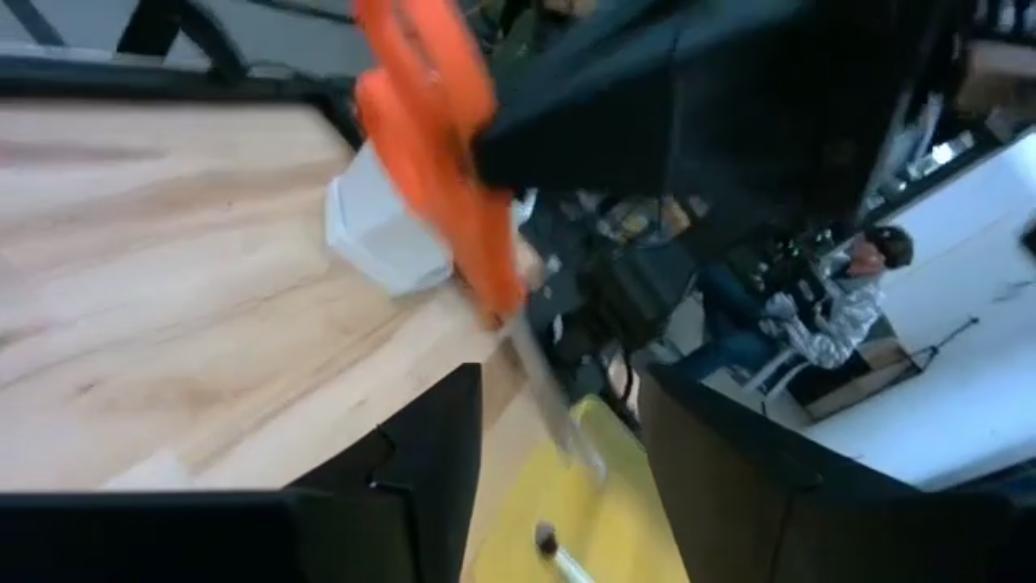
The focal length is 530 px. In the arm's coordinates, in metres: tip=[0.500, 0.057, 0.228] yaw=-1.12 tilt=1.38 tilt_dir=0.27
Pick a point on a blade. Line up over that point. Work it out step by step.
Blade: at (557, 412)
Spot straight below the gripper: below the image
Offset right in the image ≈ 0.233 m
Offset up in the image ≈ 0.286 m
Image right, in the arm's axes = (cos(yaw), sin(yaw)) = (cos(-1.12), sin(-1.12)) = (0.436, -0.900)
Image up, in the arm's axes = (-sin(yaw), cos(yaw)) = (0.900, 0.436)
Move = offset right × image right + offset up × image up = 0.233 × (0.436, -0.900) + 0.286 × (0.900, 0.436) = (0.359, -0.085) m
Target = tip + move = (0.500, 0.057) + (0.359, -0.085) = (0.859, -0.028) m
Length of the move = √(0.359² + (-0.085)²) = 0.369 m
Lined up to begin with (within 0.02 m)? 0.369 ≥ 0.02, so no
